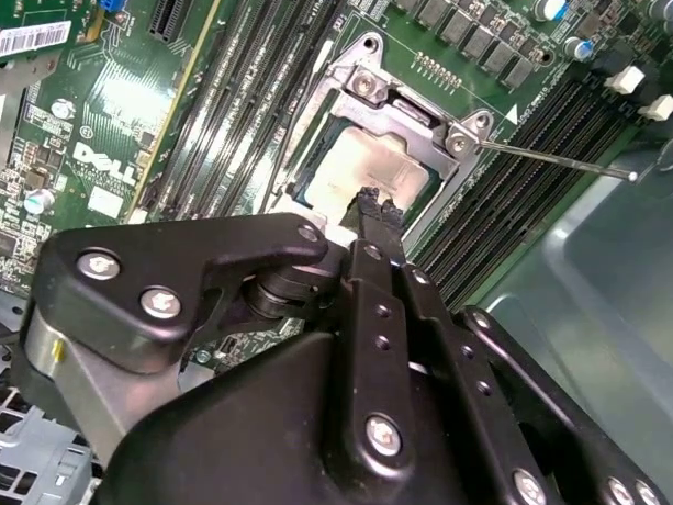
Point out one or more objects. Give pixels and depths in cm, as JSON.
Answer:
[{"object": "cpu", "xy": [358, 169], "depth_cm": 18.2}]

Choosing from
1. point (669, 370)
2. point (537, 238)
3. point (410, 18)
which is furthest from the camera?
point (537, 238)

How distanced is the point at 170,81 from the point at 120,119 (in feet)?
0.088

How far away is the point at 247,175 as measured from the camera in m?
0.187

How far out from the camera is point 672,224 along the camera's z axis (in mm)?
161

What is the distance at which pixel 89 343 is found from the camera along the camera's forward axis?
0.068m

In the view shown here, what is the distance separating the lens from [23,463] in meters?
0.220

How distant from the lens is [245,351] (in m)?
0.244

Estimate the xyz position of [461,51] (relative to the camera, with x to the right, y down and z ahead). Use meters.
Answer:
(0.048, -0.077, 0.165)

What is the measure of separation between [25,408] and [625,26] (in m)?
0.341

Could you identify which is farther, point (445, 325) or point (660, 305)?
point (660, 305)

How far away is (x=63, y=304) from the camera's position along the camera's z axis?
0.067 meters

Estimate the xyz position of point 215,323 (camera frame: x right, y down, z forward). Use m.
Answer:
(-0.027, 0.016, 0.097)

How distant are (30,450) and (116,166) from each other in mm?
162

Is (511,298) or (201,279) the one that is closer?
(201,279)

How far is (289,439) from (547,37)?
17.3cm

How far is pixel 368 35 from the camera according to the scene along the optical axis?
16.1 cm

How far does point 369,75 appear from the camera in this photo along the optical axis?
0.165 meters
